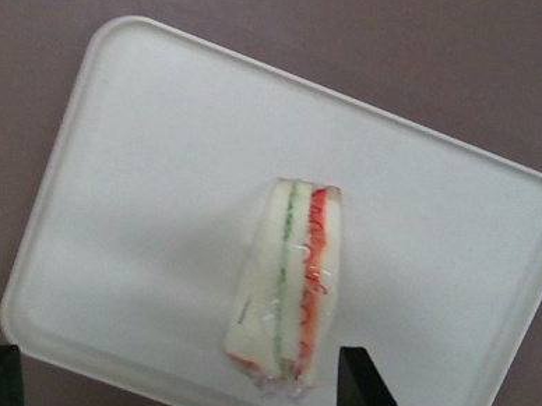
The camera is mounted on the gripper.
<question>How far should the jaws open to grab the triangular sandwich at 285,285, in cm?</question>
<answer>6.9 cm</answer>
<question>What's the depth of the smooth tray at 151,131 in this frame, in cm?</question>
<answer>39.1 cm</answer>
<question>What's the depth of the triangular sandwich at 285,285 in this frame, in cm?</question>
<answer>37.2 cm</answer>
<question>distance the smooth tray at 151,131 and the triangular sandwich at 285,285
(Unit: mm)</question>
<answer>144 mm</answer>
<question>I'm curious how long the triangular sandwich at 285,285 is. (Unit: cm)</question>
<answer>15.0 cm</answer>
